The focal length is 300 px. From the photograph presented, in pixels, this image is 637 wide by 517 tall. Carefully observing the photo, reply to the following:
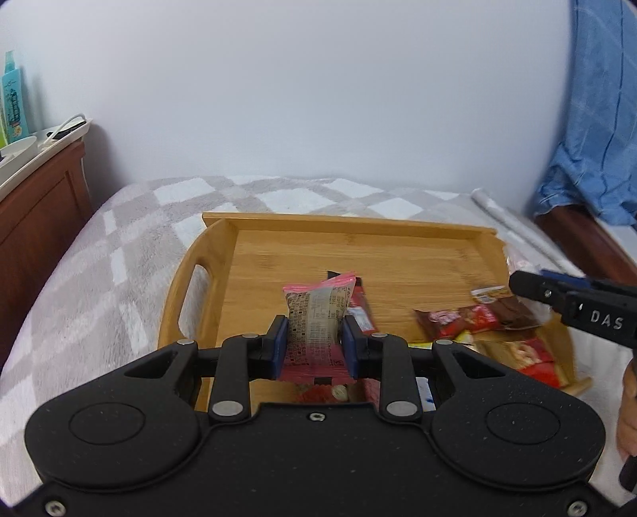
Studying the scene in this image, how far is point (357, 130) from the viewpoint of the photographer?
1.580 ft

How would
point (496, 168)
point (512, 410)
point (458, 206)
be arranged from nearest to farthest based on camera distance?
point (512, 410) → point (458, 206) → point (496, 168)

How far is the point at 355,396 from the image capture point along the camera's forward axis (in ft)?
0.583

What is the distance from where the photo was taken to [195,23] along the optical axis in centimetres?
33.3

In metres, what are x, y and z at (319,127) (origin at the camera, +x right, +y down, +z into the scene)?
(0.007, -0.210, 0.474)

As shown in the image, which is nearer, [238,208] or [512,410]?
[512,410]

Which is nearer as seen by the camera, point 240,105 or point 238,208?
point 238,208

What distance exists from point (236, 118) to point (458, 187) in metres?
0.452

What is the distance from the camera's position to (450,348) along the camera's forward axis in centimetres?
8.8

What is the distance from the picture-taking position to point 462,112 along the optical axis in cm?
45.8

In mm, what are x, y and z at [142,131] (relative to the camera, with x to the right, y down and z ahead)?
(-310, -217, 439)

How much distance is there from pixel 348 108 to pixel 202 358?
46.5 cm

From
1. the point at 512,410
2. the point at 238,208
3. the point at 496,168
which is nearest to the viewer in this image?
the point at 512,410

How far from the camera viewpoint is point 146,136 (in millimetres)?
446

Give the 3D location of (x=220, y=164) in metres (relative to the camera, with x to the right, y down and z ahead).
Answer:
(-0.170, -0.156, 0.501)

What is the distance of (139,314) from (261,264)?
129 mm

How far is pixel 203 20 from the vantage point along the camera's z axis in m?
0.333

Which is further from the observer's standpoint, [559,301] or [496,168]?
[496,168]

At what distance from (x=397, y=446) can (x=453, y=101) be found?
55.4 centimetres

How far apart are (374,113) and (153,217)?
1.266 ft

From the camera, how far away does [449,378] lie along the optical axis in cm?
7.2

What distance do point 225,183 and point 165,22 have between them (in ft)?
1.001

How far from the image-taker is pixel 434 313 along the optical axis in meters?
0.240
